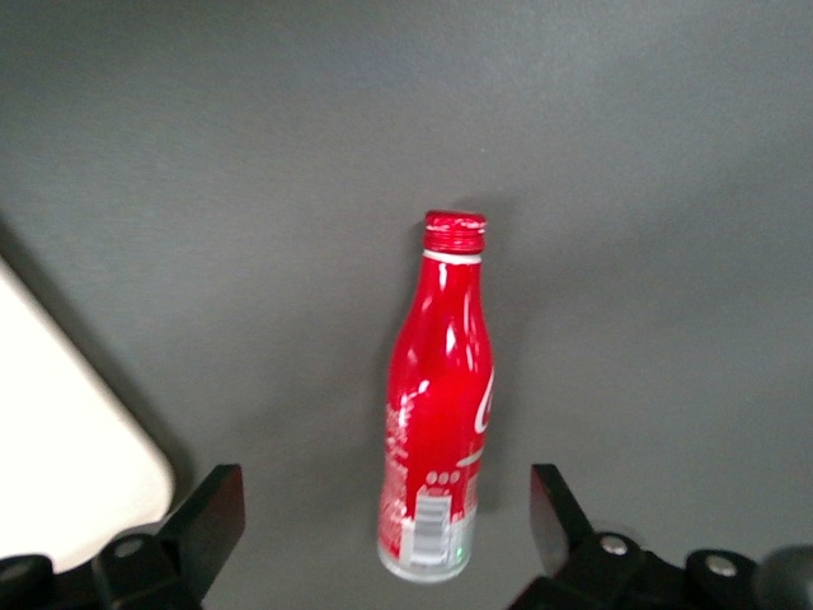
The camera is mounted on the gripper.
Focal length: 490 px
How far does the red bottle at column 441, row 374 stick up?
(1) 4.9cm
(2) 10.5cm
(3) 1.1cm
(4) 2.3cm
1
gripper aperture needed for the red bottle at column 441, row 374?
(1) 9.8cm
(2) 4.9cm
2
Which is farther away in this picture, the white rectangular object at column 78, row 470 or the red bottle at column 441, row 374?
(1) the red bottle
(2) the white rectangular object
2
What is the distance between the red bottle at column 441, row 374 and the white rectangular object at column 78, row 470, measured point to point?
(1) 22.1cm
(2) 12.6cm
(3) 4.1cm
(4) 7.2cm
1
